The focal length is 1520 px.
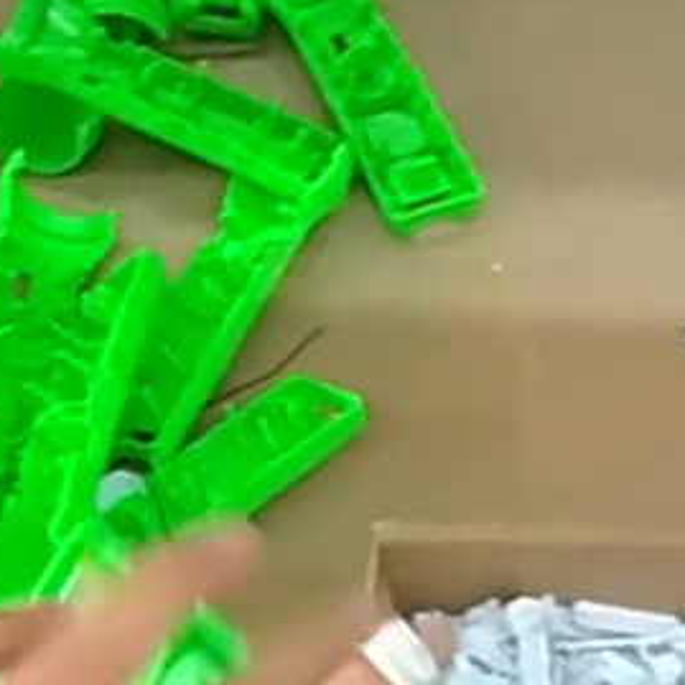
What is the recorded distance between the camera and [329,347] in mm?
600

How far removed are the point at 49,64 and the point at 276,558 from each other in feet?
0.81

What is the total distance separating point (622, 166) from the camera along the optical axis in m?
0.68

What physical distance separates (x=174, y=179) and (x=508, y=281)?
0.15 meters

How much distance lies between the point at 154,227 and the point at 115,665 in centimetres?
40.3

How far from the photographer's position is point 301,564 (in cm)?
55.1

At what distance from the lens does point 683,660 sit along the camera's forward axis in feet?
1.57

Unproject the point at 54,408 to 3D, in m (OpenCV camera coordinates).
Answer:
(-0.102, 0.023, 0.539)

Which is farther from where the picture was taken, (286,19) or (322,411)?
(286,19)

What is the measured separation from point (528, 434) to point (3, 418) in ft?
0.66

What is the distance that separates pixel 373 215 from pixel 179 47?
132 millimetres

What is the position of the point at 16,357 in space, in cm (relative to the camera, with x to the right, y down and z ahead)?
(-12.4, 0.6, 57.8)

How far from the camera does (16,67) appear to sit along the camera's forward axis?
653 millimetres

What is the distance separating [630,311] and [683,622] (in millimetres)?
166

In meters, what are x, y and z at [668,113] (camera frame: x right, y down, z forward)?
(0.153, -0.107, 0.713)

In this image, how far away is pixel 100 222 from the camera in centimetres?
63.7

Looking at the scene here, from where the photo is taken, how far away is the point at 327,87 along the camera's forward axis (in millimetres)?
681

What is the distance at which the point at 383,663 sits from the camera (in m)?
0.28

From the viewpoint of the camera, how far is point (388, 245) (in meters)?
0.65
